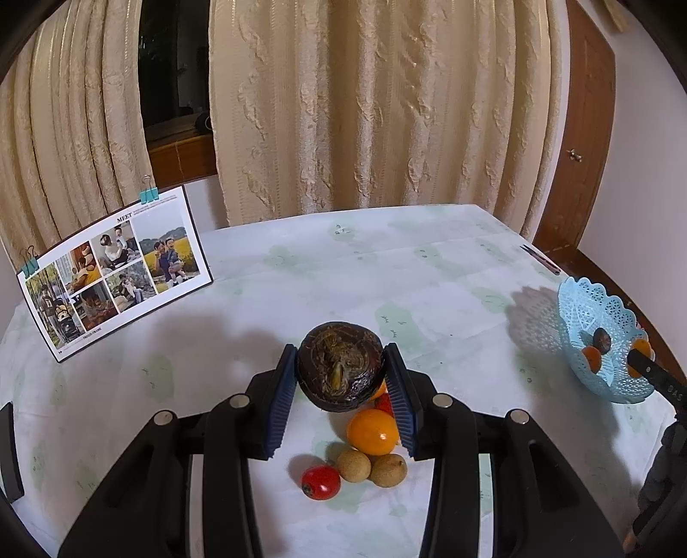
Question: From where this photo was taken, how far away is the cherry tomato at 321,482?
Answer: 0.145 m

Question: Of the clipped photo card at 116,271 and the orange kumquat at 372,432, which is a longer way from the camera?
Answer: The clipped photo card

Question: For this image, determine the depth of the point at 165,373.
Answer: 0.227 m

